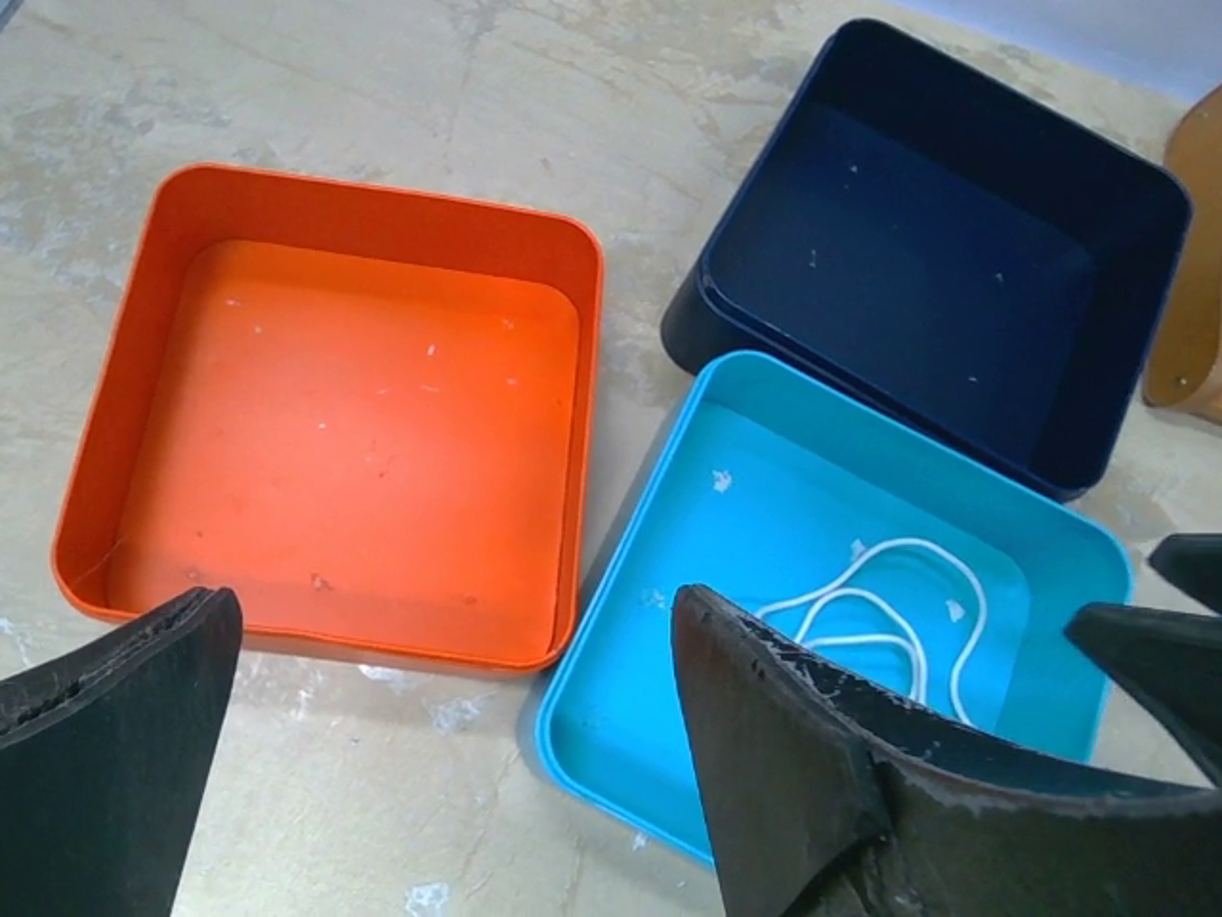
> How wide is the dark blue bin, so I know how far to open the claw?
roughly 0.193 m
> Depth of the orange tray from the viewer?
roughly 0.357 m
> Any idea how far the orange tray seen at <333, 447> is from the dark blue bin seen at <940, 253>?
roughly 0.322 m
